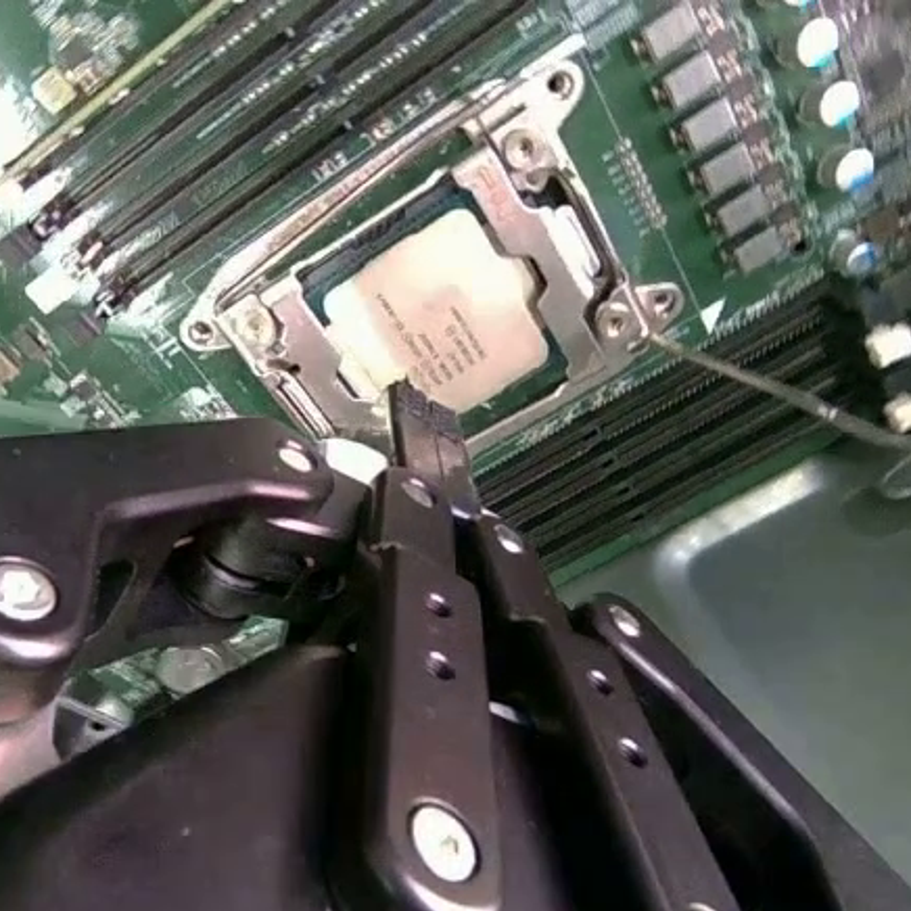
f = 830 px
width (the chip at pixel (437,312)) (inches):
1.7
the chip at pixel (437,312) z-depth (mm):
186
